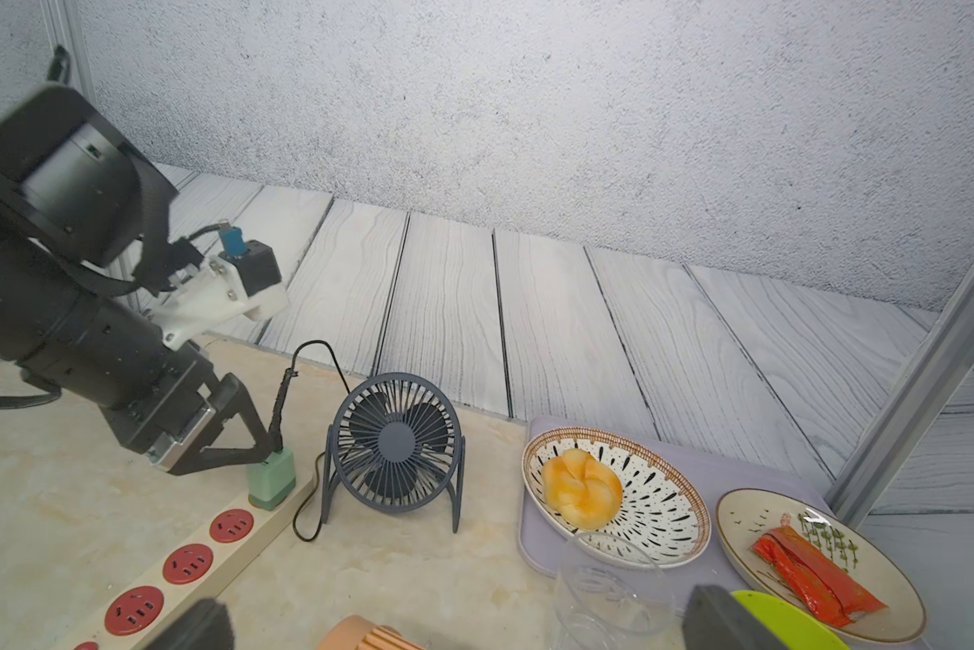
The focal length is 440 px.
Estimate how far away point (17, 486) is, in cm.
42.7
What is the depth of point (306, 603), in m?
0.369
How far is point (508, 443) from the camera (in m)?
0.571
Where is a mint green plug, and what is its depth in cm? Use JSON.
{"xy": [272, 477], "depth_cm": 39.6}
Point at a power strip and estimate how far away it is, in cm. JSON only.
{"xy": [107, 639], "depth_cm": 32.2}
